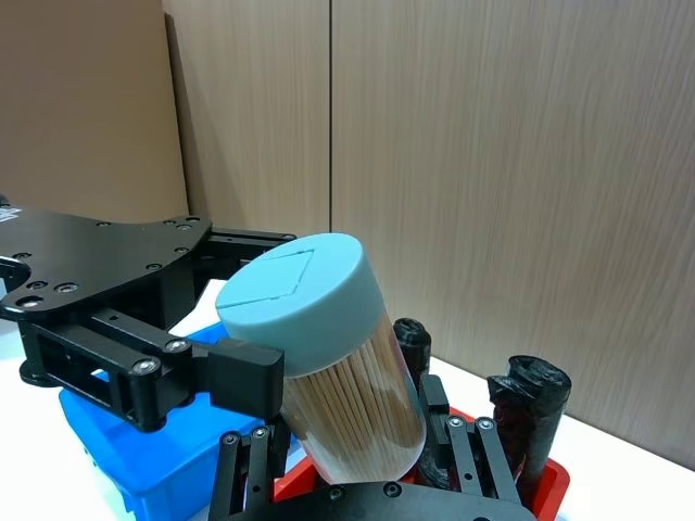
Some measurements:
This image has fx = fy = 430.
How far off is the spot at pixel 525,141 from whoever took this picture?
approximately 45.6 cm

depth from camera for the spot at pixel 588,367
approximately 47.9 cm

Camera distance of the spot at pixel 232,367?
approximately 10.9 cm

